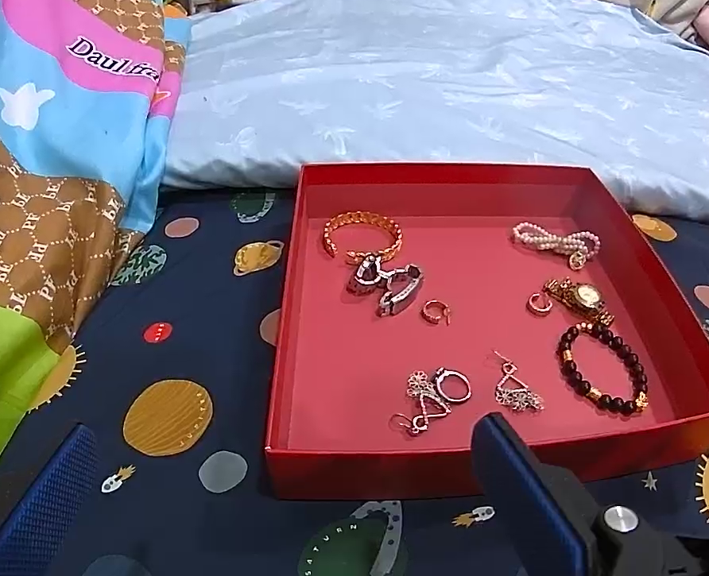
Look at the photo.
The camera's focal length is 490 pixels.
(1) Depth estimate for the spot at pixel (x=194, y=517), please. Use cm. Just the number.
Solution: 20.5
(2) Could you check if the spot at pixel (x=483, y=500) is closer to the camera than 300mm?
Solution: yes
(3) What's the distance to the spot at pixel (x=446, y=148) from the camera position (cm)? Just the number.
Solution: 40.2
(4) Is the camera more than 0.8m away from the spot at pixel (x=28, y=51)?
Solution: no
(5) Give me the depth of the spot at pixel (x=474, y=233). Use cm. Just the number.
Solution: 36.8
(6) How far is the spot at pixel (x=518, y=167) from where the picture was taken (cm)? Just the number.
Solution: 36.1
